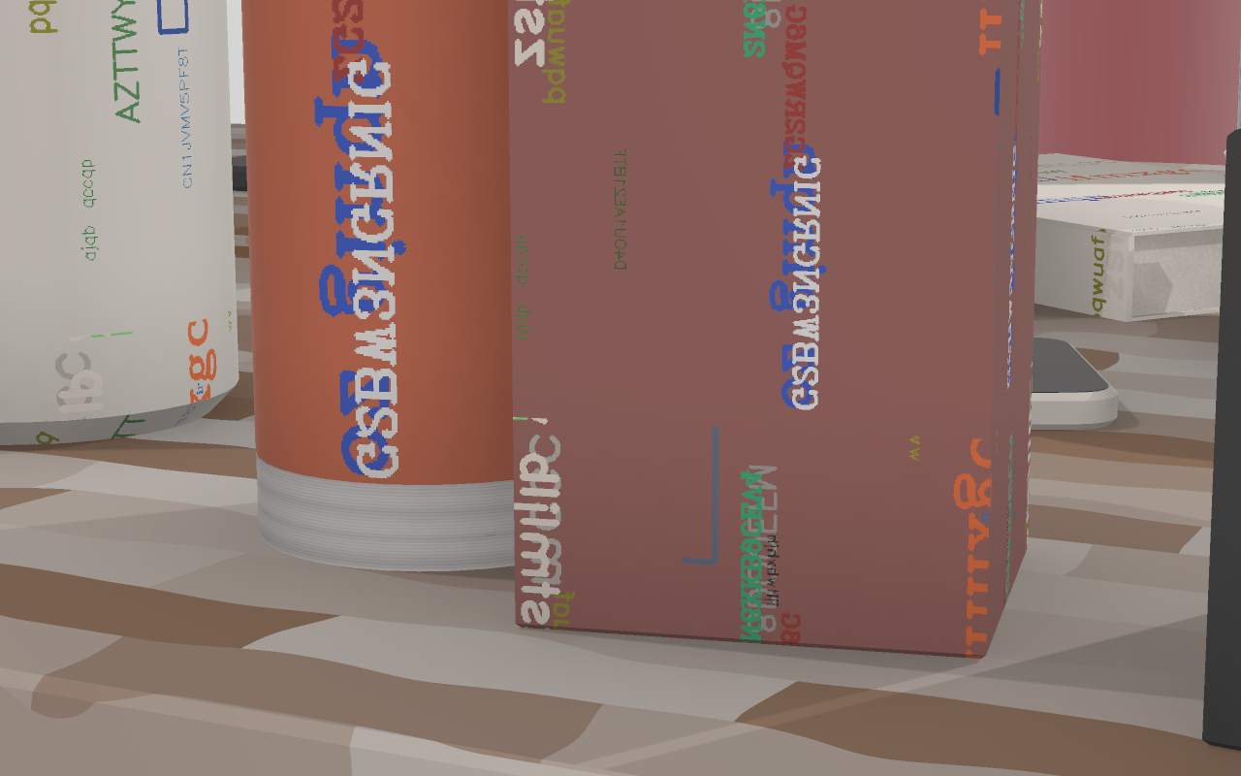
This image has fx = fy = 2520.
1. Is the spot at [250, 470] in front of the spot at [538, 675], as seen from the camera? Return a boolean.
false
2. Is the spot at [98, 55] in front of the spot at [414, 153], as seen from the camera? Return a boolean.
false
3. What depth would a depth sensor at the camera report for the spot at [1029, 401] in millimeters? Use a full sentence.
From the lens, the spot at [1029, 401] is about 428 mm away.
